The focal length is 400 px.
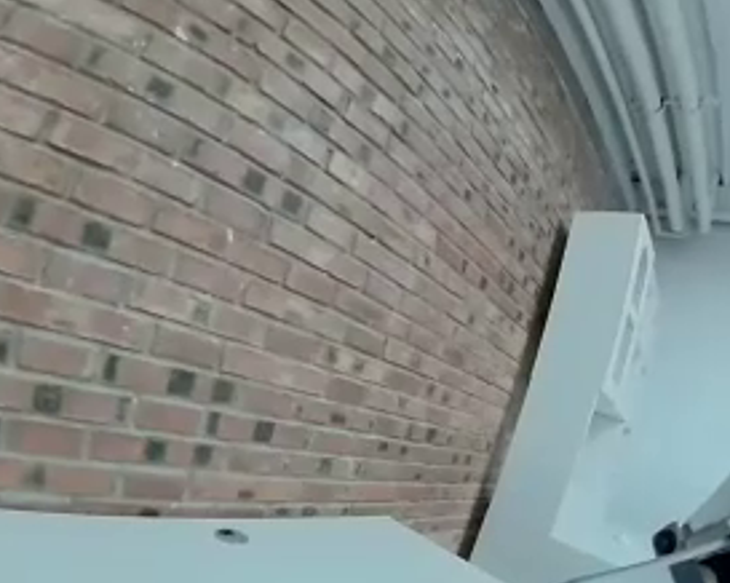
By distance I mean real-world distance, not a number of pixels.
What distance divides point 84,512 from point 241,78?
2.314 ft

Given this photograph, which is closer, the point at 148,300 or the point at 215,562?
the point at 215,562

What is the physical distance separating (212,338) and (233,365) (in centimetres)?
5.9

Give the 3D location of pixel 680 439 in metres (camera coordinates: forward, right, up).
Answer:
(1.765, 1.745, -0.701)

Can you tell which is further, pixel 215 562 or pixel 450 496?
pixel 450 496

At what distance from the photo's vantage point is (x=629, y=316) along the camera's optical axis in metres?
1.299

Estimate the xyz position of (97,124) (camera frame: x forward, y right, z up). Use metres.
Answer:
(0.504, -0.350, 0.243)

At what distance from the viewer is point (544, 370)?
1.269m

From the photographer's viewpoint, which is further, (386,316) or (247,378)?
(386,316)

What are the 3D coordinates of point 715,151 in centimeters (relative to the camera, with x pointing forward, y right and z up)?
(180.7, 180.3, 87.3)

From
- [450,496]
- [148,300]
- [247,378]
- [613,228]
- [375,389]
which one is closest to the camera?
[148,300]

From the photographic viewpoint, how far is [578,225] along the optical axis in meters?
1.436

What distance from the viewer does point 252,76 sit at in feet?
2.152

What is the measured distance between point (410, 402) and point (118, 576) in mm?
738

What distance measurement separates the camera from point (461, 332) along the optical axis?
109.0 centimetres

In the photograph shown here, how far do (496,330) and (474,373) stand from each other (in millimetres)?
160

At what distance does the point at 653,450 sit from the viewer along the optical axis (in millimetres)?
1821

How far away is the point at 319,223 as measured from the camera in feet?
2.490

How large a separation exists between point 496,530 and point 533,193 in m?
1.132

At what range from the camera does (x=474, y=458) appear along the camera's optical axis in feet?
3.939

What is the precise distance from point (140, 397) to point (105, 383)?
0.055 metres

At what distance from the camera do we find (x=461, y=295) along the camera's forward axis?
1.075m

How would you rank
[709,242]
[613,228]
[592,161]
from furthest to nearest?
[709,242]
[592,161]
[613,228]
